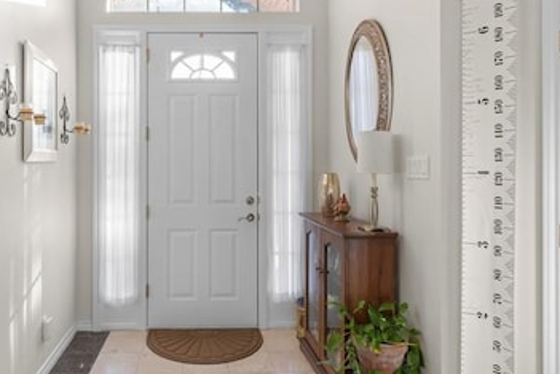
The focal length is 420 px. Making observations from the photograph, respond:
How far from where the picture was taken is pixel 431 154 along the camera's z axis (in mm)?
2231

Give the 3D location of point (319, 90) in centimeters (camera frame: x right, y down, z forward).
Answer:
(30, -84, 373)

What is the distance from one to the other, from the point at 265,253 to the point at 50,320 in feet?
5.82

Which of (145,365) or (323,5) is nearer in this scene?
(145,365)

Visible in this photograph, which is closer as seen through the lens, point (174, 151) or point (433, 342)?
point (433, 342)

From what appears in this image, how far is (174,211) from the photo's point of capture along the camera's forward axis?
139 inches

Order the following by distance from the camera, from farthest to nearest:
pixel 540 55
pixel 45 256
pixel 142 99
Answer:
pixel 142 99 → pixel 45 256 → pixel 540 55

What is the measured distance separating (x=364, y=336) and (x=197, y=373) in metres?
1.25

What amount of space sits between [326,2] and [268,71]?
0.77m

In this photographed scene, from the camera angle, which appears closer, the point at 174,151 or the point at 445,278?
the point at 445,278

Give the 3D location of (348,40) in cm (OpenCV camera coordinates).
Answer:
(47, -109, 325)

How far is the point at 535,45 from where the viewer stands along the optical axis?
1.97 metres

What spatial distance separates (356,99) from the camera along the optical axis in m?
3.13

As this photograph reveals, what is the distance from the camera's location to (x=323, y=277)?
2831 millimetres

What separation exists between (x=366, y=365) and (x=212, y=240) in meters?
1.73

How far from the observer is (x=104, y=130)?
3347mm

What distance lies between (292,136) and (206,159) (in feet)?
2.51

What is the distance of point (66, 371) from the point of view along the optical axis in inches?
106

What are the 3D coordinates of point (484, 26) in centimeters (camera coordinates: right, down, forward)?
(86, -71, 204)

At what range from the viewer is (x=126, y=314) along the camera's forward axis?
3.45 meters

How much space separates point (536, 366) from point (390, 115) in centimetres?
137

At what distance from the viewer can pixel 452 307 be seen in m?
2.17

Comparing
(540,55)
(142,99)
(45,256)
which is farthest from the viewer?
(142,99)
